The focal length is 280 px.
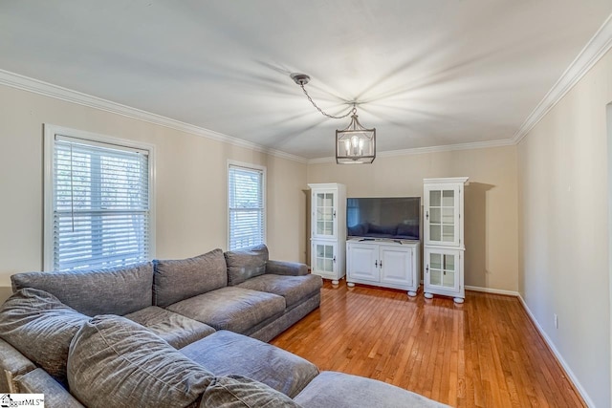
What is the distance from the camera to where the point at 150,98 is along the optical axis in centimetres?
270

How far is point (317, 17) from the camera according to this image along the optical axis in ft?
5.01

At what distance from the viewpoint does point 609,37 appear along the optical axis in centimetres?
164

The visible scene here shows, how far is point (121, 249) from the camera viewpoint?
2.94 metres

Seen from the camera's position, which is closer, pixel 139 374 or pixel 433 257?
pixel 139 374

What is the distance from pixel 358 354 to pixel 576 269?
1.94m

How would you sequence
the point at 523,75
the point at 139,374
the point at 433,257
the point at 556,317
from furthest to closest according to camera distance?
the point at 433,257 > the point at 556,317 > the point at 523,75 > the point at 139,374

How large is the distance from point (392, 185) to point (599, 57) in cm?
343

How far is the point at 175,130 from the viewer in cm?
344

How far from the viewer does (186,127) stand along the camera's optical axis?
3531 mm

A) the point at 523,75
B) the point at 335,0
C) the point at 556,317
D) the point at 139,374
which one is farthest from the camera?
the point at 556,317

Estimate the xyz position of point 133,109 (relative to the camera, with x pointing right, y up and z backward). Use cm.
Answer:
(-184, 101, -295)

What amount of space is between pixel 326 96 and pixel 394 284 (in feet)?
10.9

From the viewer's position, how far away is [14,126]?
224 cm

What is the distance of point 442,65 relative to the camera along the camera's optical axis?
6.64 ft

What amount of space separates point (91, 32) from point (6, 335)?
5.84ft

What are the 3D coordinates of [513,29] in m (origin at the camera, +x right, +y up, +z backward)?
(1.21, 1.02, -1.62)

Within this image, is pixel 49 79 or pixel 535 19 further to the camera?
pixel 49 79

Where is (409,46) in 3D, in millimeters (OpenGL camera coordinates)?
(670, 1019, -1789)

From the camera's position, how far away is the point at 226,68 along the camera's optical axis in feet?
6.88

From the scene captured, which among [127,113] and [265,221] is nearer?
[127,113]

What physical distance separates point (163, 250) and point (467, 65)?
3.50m

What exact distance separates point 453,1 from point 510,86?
4.69 feet
